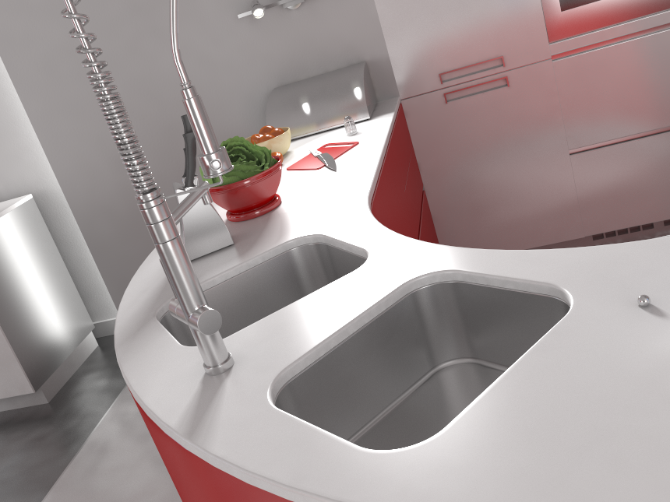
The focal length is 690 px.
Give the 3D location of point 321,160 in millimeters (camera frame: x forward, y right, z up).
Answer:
(2172, -43, 284)

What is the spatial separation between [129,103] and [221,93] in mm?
428

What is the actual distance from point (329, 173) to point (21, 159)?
2.11 m

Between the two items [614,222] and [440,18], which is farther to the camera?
[614,222]

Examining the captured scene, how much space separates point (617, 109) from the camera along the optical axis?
2.73 meters

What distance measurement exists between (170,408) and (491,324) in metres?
0.55

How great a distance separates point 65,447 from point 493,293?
2.27 metres

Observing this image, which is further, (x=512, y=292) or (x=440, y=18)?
(x=440, y=18)

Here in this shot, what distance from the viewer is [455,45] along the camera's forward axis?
2.72 m

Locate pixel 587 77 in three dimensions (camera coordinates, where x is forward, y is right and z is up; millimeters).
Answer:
(2701, 975, 673)

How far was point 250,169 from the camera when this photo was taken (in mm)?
1821

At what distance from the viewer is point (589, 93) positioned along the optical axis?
2.72 metres

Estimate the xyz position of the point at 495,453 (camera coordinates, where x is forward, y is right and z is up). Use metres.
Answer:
(0.75, 0.17, -0.22)

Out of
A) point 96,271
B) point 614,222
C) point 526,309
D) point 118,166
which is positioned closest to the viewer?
point 526,309

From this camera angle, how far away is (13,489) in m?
2.63

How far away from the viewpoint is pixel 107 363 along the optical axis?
3.46 m

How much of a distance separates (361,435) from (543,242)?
2.06 m

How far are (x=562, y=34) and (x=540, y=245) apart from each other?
876 millimetres

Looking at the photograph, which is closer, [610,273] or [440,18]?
[610,273]

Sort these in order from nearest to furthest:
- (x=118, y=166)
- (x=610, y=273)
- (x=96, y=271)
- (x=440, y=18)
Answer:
(x=610, y=273) → (x=440, y=18) → (x=118, y=166) → (x=96, y=271)

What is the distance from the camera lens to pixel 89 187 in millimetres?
3213

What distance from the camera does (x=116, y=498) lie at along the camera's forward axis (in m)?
2.39

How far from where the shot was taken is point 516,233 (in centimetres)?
300
